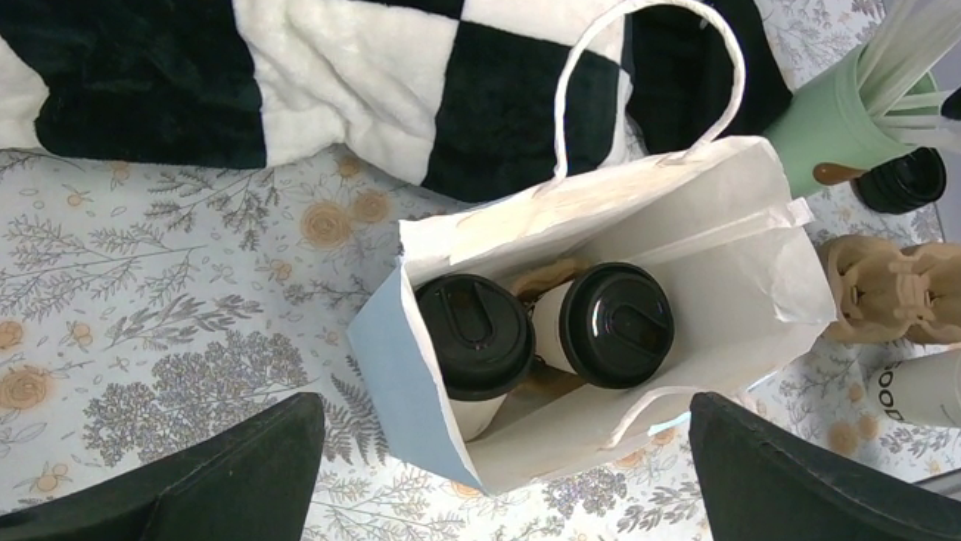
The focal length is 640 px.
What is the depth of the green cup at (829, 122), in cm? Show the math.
Actual size ≈ 10.1 cm
Edge pixels: (809, 81), (856, 176)
Apparent size = √((856 - 809)² + (176 - 81)²) = 106 px
Distance = focal length · actual size / apparent size = 640 · 10.1 / 106 = 61.0 cm
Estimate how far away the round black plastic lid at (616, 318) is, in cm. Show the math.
Actual size ≈ 8.7 cm
Edge pixels: (616, 263), (616, 388)
Apparent size = 388 - 263 = 125 px
Distance = focal length · actual size / apparent size = 640 · 8.7 / 125 = 44.5 cm
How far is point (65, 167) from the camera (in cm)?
46.8
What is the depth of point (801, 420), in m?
0.659
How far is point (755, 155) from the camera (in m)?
0.358
